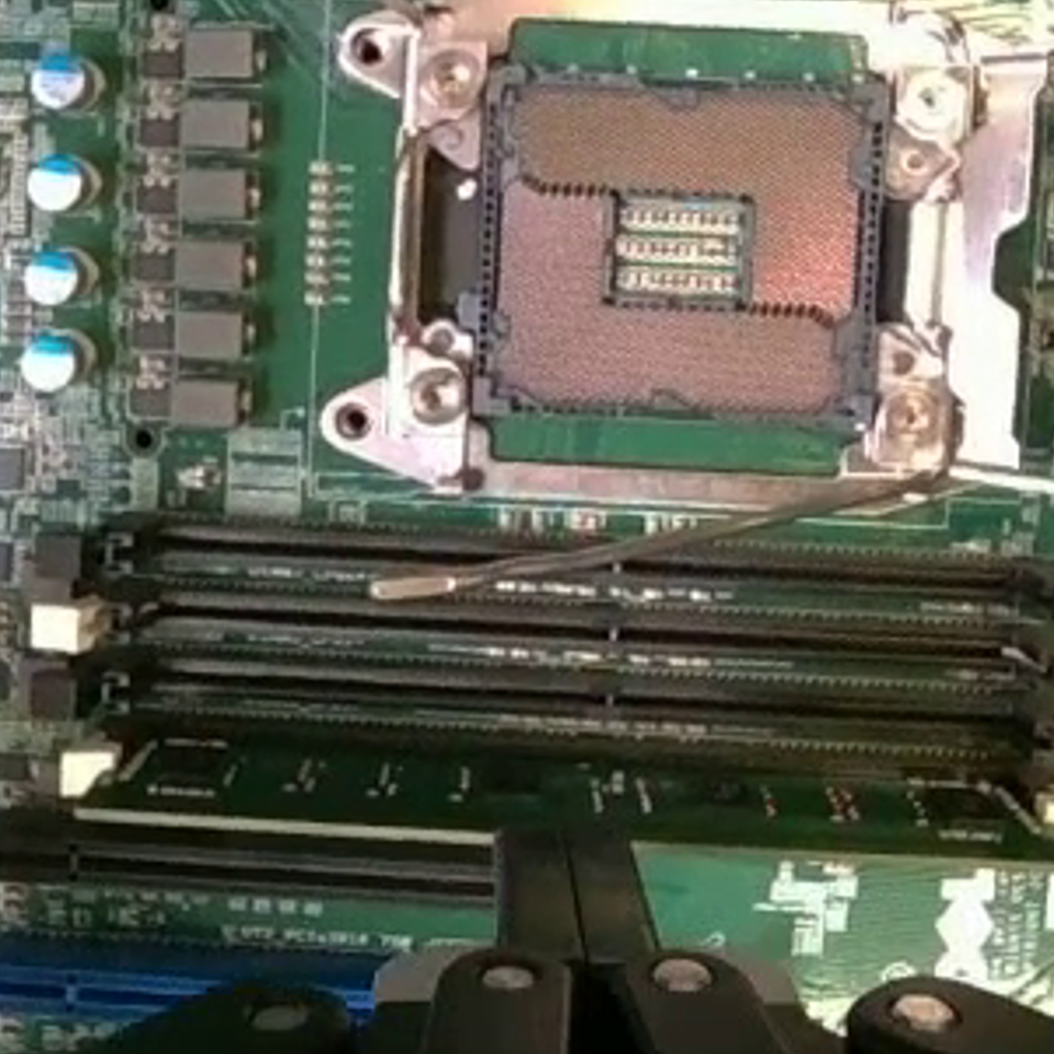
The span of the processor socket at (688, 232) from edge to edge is 5.7 cm.
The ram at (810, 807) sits 19.2 cm from the camera.
